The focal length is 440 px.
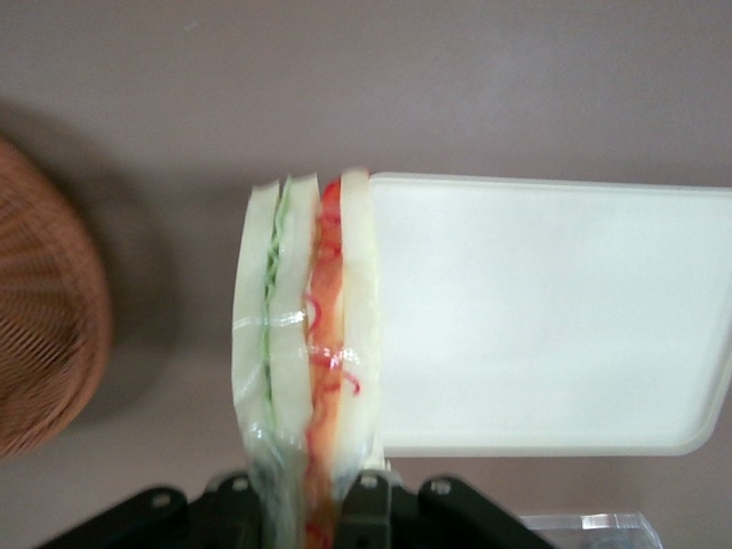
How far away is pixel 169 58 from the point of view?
32.8 cm

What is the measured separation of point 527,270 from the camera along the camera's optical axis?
15.47 inches

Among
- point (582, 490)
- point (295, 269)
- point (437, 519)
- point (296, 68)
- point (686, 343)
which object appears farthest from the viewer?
point (582, 490)

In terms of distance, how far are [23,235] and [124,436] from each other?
20.5 cm

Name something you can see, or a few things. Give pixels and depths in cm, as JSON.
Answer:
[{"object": "tray", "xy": [548, 309], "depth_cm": 40.6}, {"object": "sandwich", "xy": [307, 356], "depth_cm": 12.5}, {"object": "basket", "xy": [46, 332], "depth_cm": 37.5}]

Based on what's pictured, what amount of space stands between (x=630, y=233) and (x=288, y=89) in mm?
314

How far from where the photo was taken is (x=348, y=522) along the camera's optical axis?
0.094m

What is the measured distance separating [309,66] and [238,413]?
289 mm

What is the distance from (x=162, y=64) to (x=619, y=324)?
0.447 m

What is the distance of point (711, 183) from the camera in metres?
0.378

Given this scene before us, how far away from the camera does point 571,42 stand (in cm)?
33.8

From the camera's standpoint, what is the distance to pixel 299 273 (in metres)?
0.133

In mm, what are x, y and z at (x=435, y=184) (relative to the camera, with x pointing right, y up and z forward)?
(54, 79, 365)

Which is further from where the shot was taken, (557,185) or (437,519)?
(557,185)

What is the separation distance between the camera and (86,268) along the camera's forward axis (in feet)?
1.034

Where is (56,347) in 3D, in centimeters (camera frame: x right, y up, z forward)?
(-26.7, -5.7, 37.6)

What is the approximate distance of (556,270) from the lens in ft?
1.294

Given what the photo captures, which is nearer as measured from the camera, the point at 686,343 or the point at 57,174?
the point at 57,174
